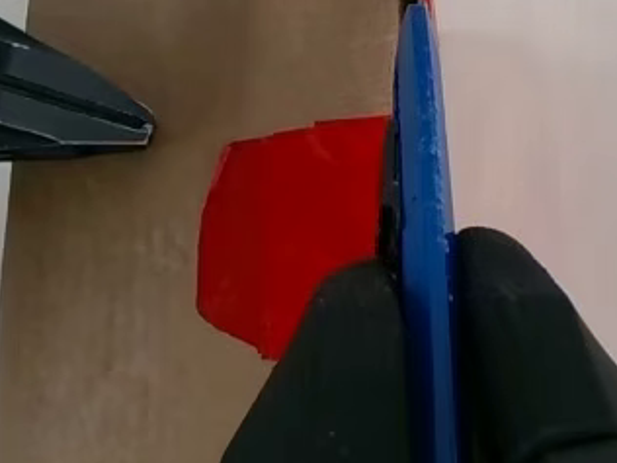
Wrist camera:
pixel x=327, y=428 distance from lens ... 61 mm
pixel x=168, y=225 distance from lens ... 144 mm
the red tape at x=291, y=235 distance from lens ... 135 mm
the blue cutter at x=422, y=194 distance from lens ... 86 mm
